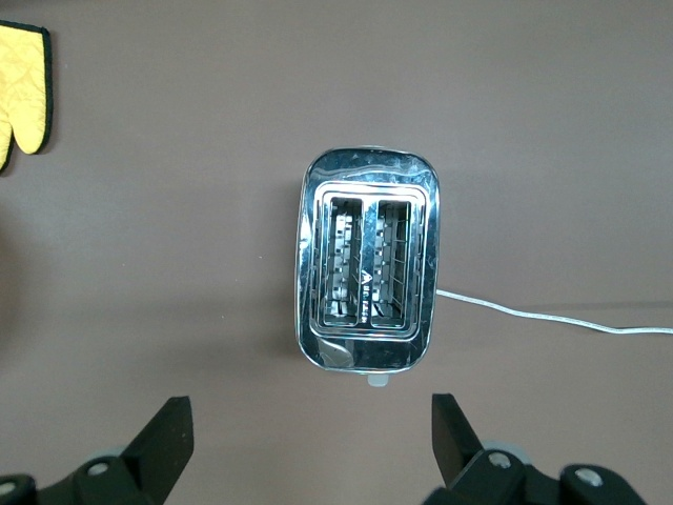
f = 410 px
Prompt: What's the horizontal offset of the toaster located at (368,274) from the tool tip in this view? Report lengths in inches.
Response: right by 1.8 in

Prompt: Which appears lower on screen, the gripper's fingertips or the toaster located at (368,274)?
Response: the gripper's fingertips

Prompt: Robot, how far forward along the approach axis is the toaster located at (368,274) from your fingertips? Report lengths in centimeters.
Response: 27.9 cm

